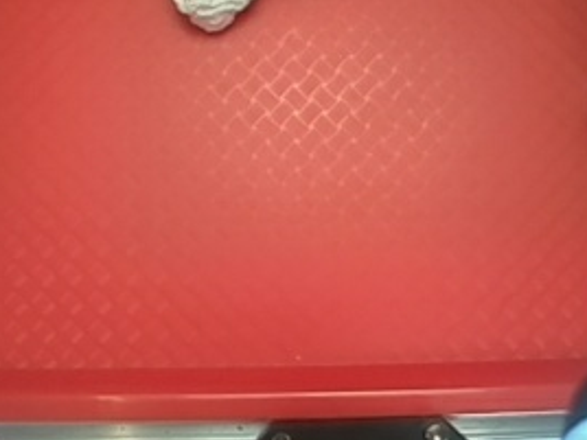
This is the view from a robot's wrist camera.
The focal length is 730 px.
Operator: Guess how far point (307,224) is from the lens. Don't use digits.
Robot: Twenty-nine centimetres.
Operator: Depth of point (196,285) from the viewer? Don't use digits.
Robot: Twenty-nine centimetres.
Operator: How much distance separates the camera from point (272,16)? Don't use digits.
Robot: Twenty-nine centimetres.
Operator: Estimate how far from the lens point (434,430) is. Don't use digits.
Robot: Twenty-seven centimetres.
